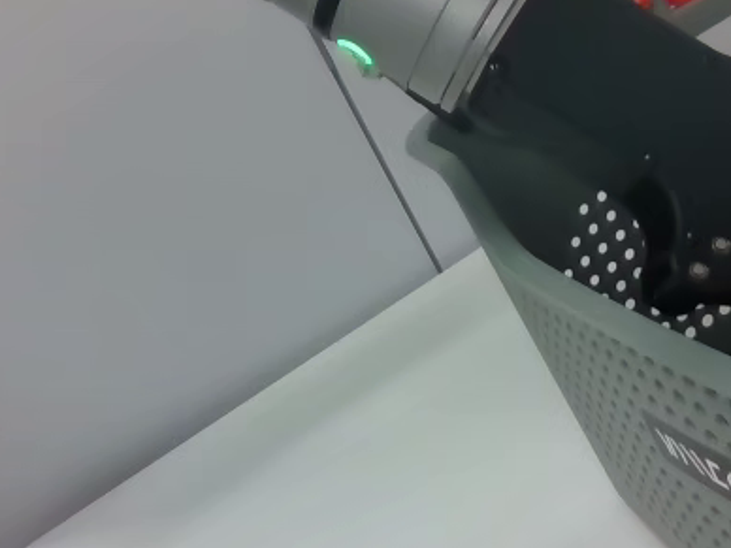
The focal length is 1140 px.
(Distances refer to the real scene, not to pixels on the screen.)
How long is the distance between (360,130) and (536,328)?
37.0cm

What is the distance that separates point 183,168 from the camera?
0.754m

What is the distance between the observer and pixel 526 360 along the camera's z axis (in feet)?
2.143

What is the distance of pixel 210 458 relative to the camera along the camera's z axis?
74.4 cm

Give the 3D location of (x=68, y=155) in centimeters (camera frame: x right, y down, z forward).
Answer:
(-18.9, -7.6, 73.0)

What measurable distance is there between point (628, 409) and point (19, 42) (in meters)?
0.476

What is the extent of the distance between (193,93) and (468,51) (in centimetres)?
44.5

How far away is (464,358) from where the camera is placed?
69.1cm

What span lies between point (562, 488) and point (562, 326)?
15.3cm

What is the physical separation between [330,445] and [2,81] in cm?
30.1

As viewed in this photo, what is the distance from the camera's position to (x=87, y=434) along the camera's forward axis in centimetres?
78.2

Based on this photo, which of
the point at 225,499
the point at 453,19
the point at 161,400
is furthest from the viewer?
the point at 161,400

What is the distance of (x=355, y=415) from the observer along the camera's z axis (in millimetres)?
697

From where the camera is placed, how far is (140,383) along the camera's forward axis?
78.5 cm

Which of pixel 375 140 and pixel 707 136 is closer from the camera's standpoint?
pixel 707 136

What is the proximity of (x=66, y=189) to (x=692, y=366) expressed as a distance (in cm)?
52.3

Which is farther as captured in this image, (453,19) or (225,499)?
(225,499)

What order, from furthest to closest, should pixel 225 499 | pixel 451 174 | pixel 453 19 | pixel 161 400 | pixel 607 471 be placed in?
pixel 161 400 > pixel 225 499 > pixel 607 471 > pixel 451 174 > pixel 453 19

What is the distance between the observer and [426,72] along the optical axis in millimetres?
332

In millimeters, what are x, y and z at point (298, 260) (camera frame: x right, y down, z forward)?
(-47, -9, 796)

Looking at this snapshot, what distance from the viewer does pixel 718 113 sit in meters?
0.327

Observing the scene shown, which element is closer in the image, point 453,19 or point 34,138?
point 453,19

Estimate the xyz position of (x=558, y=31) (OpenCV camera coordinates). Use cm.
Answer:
(5.3, -6.6, 32.2)
